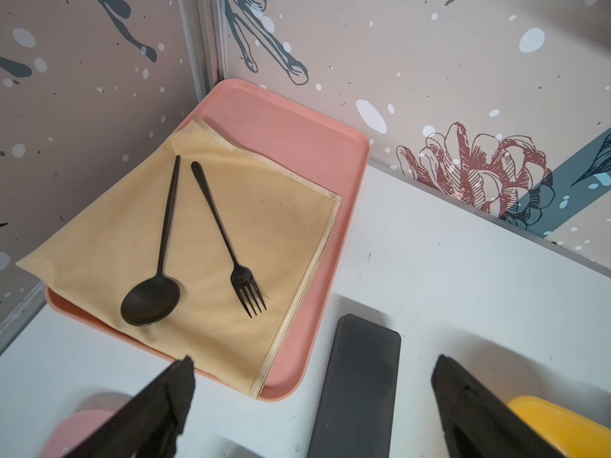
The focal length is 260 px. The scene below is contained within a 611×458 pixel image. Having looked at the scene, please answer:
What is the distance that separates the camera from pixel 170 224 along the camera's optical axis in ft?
1.01

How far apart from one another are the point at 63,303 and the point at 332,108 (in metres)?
0.41

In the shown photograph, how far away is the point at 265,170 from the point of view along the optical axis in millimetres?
363

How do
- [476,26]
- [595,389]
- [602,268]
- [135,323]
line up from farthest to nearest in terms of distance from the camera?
1. [602,268]
2. [595,389]
3. [476,26]
4. [135,323]

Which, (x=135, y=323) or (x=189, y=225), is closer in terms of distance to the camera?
(x=135, y=323)

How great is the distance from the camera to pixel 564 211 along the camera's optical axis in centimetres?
40.2

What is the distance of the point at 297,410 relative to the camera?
0.26 meters

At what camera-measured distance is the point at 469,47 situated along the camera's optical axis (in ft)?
0.99

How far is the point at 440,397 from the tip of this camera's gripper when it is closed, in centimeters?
4.6

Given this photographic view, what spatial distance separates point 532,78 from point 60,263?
1.804ft

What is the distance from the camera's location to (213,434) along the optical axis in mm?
237

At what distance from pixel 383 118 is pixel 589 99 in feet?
0.81

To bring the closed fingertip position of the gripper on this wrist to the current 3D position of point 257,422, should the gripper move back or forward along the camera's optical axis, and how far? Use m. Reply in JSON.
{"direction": "forward", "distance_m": 0.150}

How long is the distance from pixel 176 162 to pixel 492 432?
379 mm

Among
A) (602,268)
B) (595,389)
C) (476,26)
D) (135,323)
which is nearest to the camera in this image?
(135,323)

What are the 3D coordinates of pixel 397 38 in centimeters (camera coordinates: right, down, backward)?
(11.8, -22.8, -31.9)

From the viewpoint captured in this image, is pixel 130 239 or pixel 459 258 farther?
pixel 459 258

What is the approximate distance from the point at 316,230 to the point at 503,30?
305 mm

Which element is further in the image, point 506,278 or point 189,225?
point 506,278

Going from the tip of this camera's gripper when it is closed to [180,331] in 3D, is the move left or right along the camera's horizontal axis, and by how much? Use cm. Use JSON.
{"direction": "left", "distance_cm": 12.5}

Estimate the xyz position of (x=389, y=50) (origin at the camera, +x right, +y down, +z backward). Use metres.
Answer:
(0.112, -0.222, -0.333)

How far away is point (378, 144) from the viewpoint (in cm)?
43.5

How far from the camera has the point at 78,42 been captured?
24.9 cm

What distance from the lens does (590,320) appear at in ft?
1.18

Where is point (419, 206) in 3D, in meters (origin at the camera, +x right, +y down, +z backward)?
(0.181, -0.034, -0.398)

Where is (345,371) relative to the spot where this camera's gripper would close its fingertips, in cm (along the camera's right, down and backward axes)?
(3.7, 8.4, -16.2)

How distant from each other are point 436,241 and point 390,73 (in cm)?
23.5
